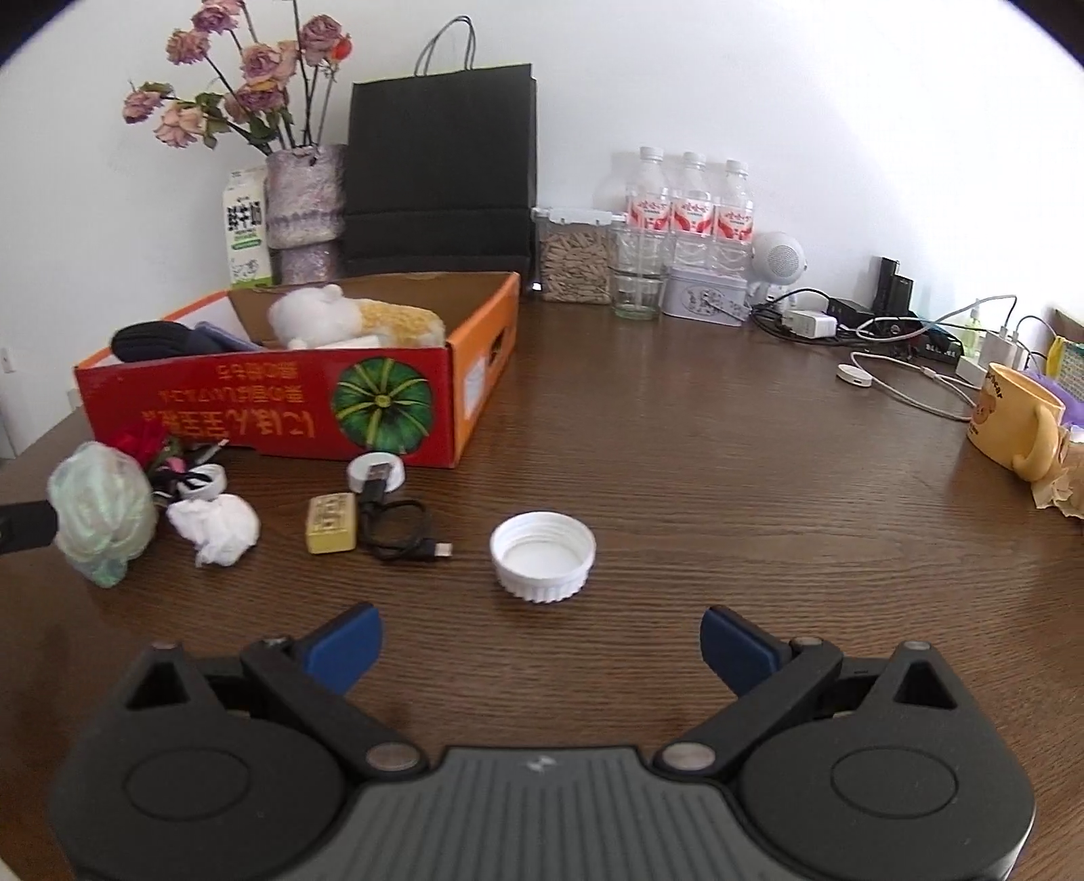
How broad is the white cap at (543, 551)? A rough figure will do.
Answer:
41 millimeters.
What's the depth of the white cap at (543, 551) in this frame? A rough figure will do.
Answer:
204 millimeters.
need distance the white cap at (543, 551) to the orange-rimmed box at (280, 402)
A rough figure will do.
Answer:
177 millimeters.
